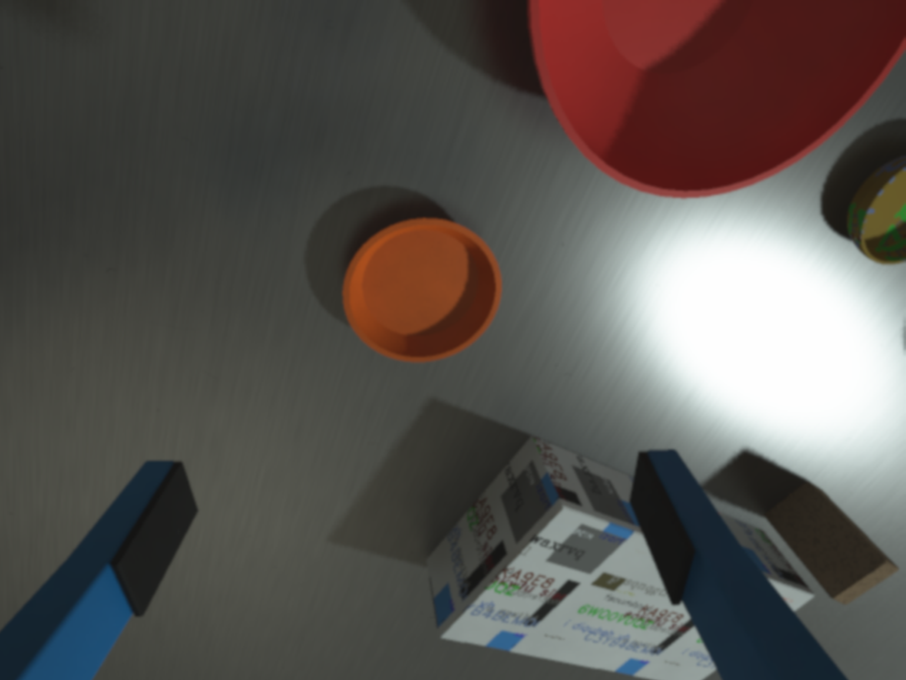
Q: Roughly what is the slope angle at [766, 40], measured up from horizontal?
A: about 32°
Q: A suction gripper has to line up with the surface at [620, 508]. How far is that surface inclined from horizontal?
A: about 90°
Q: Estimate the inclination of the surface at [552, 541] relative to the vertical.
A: about 90°
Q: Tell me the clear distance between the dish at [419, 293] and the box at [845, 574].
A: about 260 mm
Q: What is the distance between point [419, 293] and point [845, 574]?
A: about 296 mm
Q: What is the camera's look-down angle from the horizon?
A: about 57°
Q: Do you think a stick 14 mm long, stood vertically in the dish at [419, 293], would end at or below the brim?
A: no
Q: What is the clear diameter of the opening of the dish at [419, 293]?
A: about 60 mm
